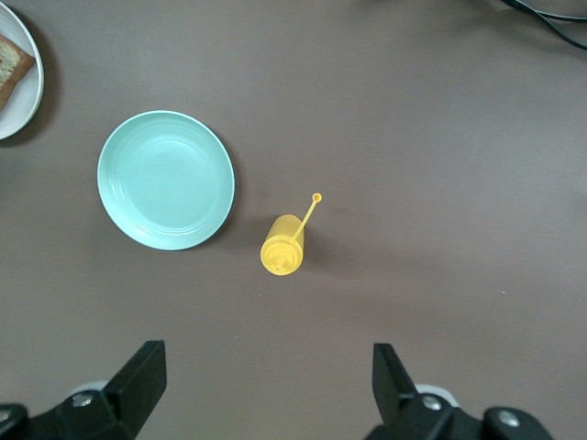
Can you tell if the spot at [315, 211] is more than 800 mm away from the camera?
nope
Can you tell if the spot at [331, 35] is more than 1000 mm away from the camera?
nope
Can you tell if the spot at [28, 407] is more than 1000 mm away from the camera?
nope
